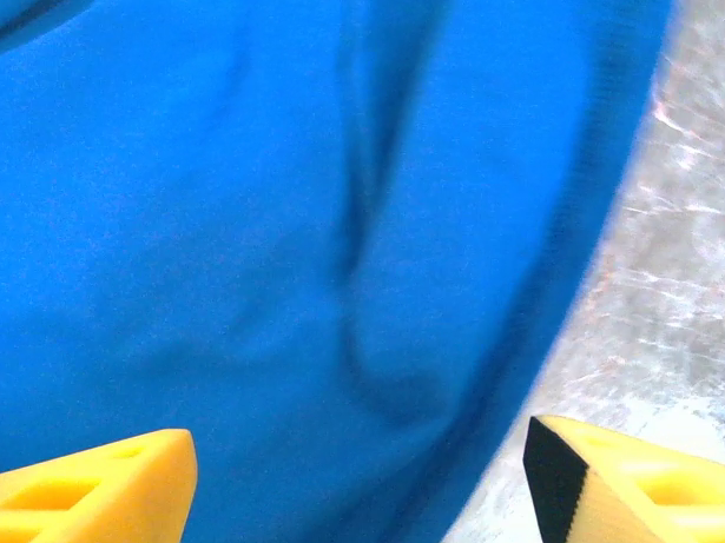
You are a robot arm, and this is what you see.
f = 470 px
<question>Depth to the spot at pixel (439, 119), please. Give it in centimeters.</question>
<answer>15.7</answer>
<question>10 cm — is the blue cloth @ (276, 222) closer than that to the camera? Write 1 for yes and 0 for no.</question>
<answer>0</answer>
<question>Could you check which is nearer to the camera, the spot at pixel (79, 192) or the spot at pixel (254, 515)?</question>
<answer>spot at pixel (254, 515)</answer>
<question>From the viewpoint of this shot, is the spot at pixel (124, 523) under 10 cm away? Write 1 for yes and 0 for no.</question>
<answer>1</answer>
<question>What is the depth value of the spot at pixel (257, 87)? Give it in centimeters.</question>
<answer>21.9</answer>
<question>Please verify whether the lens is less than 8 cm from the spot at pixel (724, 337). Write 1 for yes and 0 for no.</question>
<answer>0</answer>
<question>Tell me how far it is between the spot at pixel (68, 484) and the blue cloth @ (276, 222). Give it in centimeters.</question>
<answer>13.9</answer>
